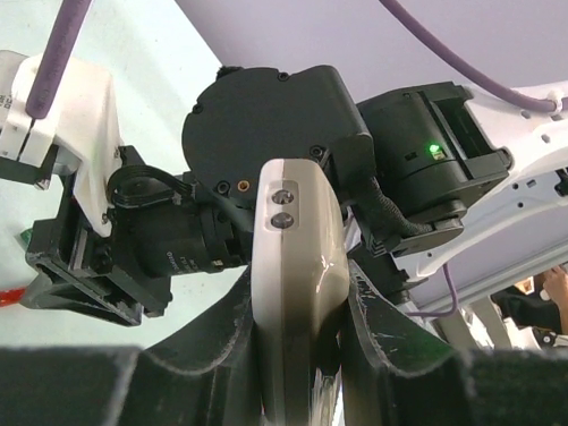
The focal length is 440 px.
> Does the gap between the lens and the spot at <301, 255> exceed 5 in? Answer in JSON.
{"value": false}
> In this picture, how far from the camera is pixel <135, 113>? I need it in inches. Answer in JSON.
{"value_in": 20.1}
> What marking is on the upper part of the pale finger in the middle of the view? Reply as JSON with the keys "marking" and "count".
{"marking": "round screw heads", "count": 2}
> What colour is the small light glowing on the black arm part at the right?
Green
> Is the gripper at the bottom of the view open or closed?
Closed, or nearly so
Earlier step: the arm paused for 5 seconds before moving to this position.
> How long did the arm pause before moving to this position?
The arm paused for 5 seconds.
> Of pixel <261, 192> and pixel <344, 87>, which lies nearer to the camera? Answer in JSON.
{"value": "pixel <261, 192>"}
